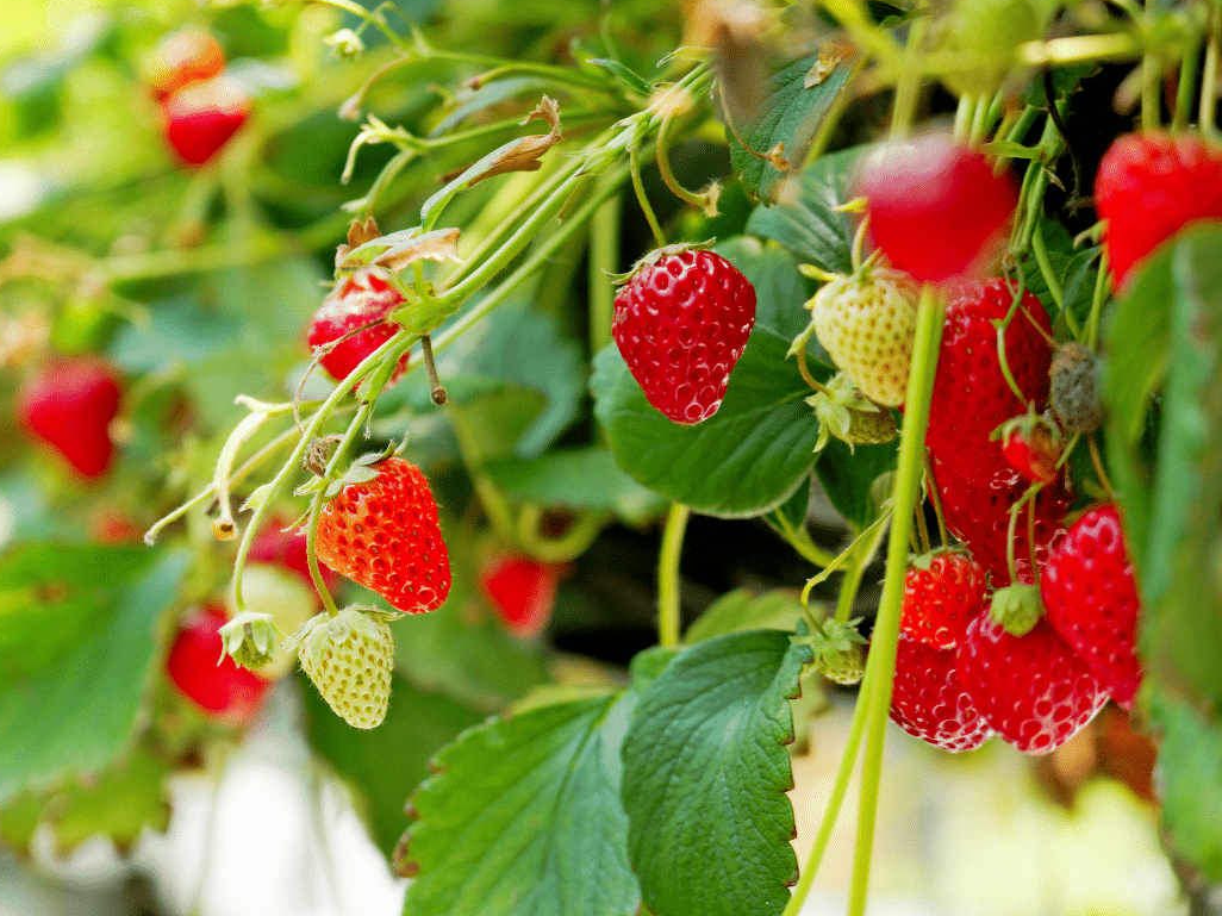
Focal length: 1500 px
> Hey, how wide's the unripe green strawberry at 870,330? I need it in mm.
18mm
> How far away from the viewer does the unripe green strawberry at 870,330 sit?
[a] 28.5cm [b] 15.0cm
a
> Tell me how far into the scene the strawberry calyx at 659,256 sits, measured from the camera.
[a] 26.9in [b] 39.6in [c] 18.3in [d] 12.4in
d
